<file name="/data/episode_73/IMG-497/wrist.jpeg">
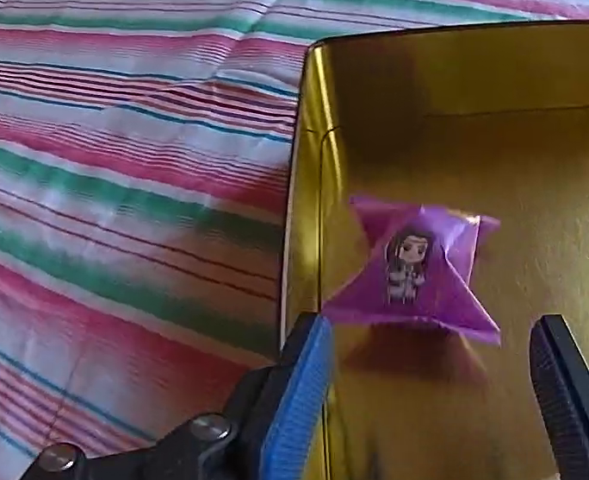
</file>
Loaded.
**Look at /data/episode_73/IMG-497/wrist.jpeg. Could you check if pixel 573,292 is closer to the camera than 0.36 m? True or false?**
True

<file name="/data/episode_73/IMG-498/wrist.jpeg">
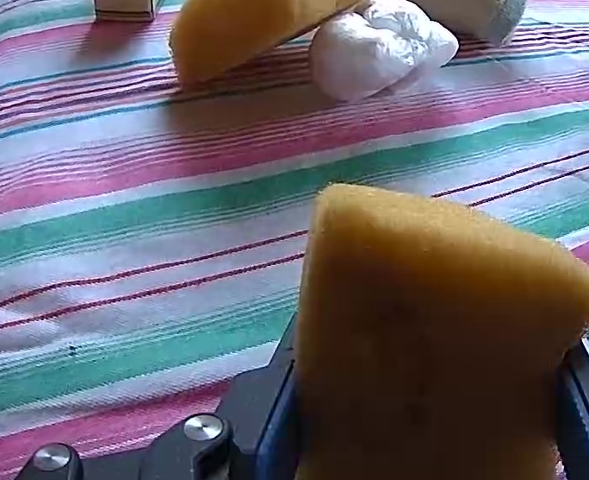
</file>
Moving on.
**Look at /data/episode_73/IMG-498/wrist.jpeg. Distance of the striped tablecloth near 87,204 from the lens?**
Approximately 0.162 m.

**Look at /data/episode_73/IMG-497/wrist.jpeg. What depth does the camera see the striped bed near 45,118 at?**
Estimated at 0.303 m.

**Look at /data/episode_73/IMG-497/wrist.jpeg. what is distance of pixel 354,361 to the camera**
Somewhere near 0.186 m.

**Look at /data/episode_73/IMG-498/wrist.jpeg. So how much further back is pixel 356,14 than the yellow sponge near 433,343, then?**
Estimated 0.090 m.

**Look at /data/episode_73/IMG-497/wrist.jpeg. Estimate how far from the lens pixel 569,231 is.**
Estimated at 0.194 m.

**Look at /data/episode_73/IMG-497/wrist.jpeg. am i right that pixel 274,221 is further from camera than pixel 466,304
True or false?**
True

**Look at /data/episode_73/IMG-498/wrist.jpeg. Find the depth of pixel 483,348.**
I'd say 0.089 m.

